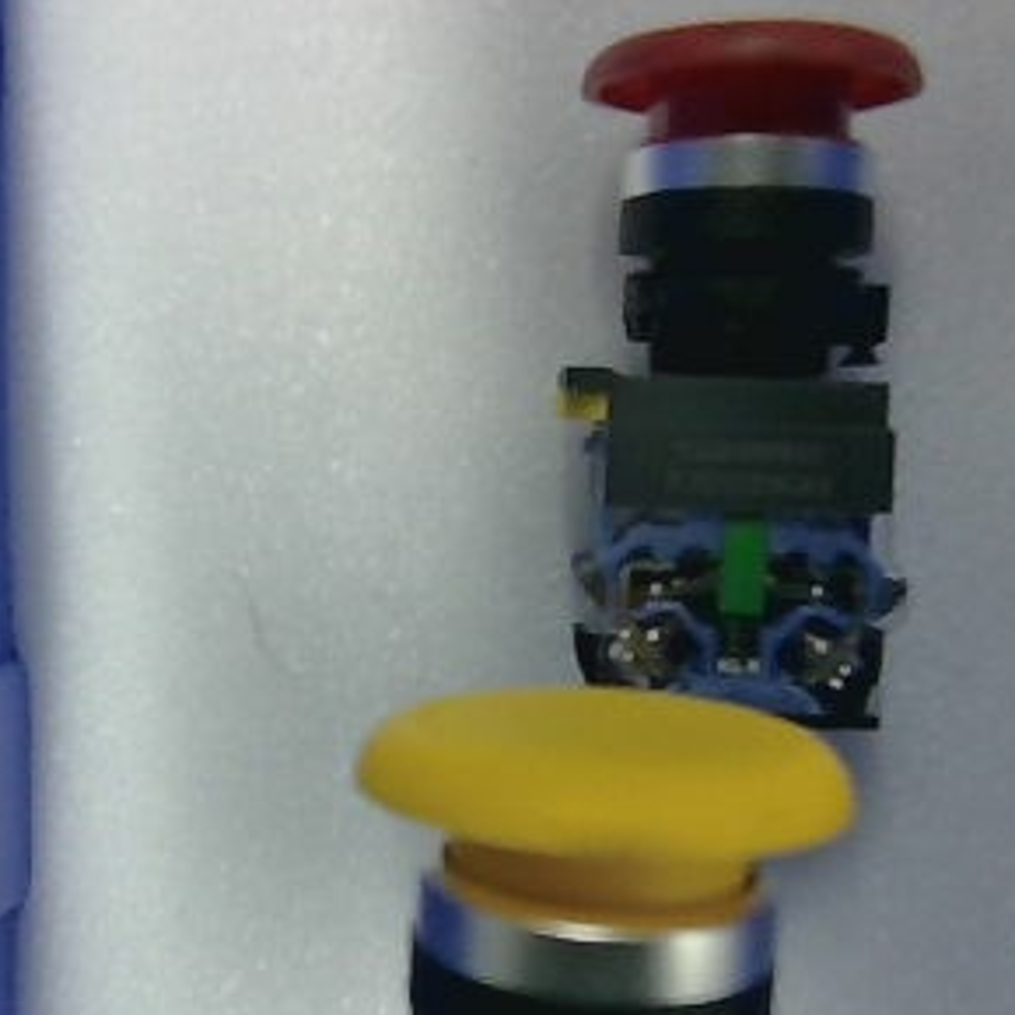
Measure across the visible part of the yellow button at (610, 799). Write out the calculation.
Physical size ≈ 4.0 cm
Opposite edges: (376, 799), (852, 799)
Apparent size = 852 - 376 = 476 px
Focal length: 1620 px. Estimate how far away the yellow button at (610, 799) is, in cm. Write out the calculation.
Depth = focal length × physical size / apparent size = 1620 × 4.0 / 476 = 13.6 cm
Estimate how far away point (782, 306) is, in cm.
18.9
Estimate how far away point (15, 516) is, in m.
0.224
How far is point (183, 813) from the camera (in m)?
0.227
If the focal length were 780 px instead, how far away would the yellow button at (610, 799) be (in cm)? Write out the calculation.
Depth = focal length × physical size / apparent size = 780 × 4.0 / 476 = 6.6 cm
